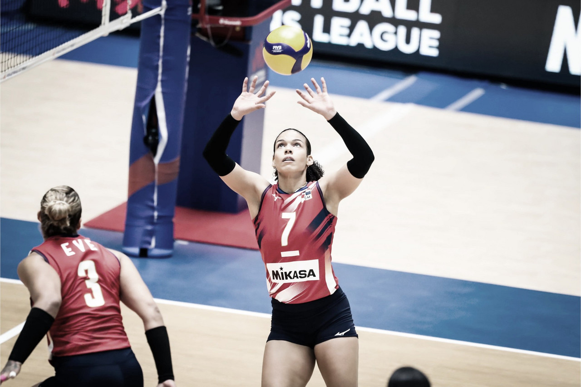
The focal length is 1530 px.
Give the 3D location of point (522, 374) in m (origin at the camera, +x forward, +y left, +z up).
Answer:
(12.06, -1.83, -1.43)

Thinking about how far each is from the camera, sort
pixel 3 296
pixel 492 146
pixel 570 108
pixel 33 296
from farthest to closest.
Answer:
1. pixel 570 108
2. pixel 492 146
3. pixel 3 296
4. pixel 33 296

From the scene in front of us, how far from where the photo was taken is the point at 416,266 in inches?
647

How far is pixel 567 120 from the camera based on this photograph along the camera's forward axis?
2828cm

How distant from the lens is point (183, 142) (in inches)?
715

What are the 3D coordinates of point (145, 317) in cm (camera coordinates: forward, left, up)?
(729, 70, -59)

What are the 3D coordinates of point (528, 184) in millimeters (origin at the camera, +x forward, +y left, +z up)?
(22031, -3436, 131)

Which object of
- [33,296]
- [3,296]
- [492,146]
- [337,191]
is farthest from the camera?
[492,146]

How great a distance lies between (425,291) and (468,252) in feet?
7.46

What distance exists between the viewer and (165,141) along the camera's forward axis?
1554 centimetres

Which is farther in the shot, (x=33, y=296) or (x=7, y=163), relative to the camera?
(x=7, y=163)

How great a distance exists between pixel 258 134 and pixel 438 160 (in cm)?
544

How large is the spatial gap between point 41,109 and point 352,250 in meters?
9.36

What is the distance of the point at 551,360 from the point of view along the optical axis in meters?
12.6

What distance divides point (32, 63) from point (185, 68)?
3.46 m

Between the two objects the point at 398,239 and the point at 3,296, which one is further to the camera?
the point at 398,239

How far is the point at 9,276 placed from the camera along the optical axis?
14.2 m

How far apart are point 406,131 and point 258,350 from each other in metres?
14.0

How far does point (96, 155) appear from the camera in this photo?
856 inches

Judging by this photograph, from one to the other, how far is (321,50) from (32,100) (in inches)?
343

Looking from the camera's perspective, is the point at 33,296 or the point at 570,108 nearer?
the point at 33,296

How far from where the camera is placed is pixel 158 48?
1527 cm

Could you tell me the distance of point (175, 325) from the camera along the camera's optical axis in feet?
42.3
